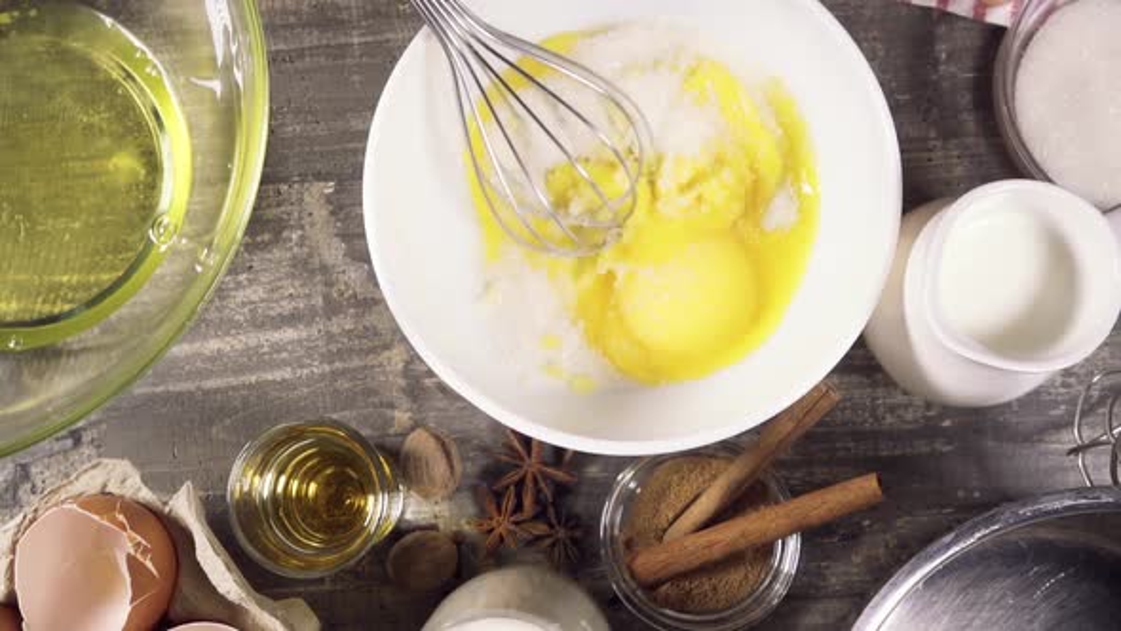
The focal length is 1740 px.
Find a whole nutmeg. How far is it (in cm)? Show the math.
Position in the image: (430, 464)
Opposite edges: (415, 430), (447, 497)
Apparent span = √((447 - 415)² + (497 - 430)²) = 74 px
Actual span ≈ 2.3 cm
Depth = focal length × actual span / apparent span = 1740 × 2.3 / 74 = 54.1 cm
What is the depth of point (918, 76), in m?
0.541
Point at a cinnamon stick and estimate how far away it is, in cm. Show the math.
Position in the image: (753, 531)
Opposite edges: (631, 573), (878, 485)
Apparent span = √((878 - 631)² + (573 - 485)²) = 262 px
Actual span ≈ 7.7 cm
Depth = focal length × actual span / apparent span = 1740 × 7.7 / 262 = 51.1 cm
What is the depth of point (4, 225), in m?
0.494
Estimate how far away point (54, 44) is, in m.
0.501
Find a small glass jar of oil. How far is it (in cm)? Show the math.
Position in the image: (312, 498)
Opposite edges: (230, 508), (401, 487)
Apparent span = √((401 - 230)² + (508 - 487)²) = 172 px
Actual span ≈ 5.3 cm
Depth = focal length × actual span / apparent span = 1740 × 5.3 / 172 = 53.6 cm
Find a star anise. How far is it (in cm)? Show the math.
Position in the image: (532, 472)
Opposite edges: (506, 430), (551, 502)
Apparent span = √((551 - 506)² + (502 - 430)²) = 85 px
Actual span ≈ 2.6 cm
Depth = focal length × actual span / apparent span = 1740 × 2.6 / 85 = 53.2 cm
